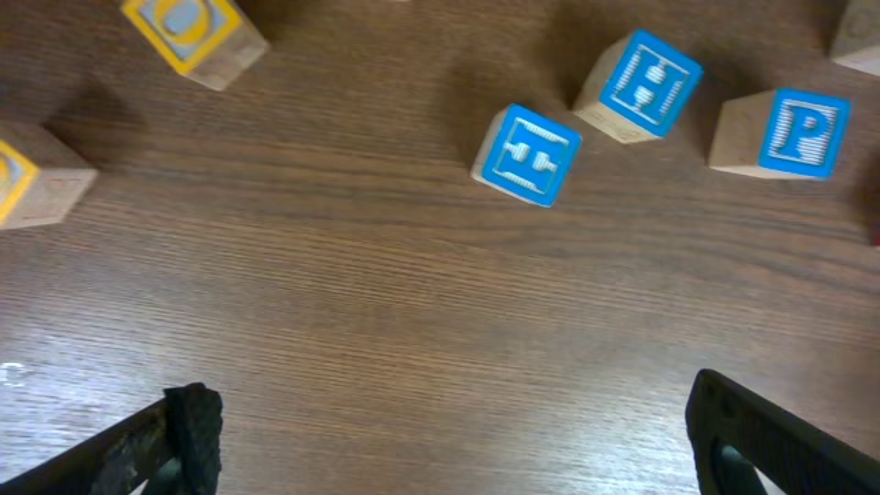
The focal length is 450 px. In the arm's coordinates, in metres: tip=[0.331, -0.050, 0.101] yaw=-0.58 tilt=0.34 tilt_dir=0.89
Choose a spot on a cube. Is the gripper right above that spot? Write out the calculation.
Cube: pixel (642, 80)
Spot straight below the gripper: (429, 292)
Error right in the image ≈ 0.079 m
Error up in the image ≈ 0.088 m
Image right, in the arm's axes = (cos(yaw), sin(yaw)) = (cos(-0.58), sin(-0.58)) = (0.836, -0.548)
Image up, in the arm's axes = (-sin(yaw), cos(yaw)) = (0.548, 0.836)
Move = error right × image right + error up × image up = 0.079 × (0.836, -0.548) + 0.088 × (0.548, 0.836) = (0.114, 0.030) m
New position = tip + move = (0.331, -0.050) + (0.114, 0.030) = (0.445, -0.020) m
Distance to move = √(0.114² + 0.030²) = 0.118 m
Lined up (within 0.02 m)? 0.118 ≥ 0.02, so no
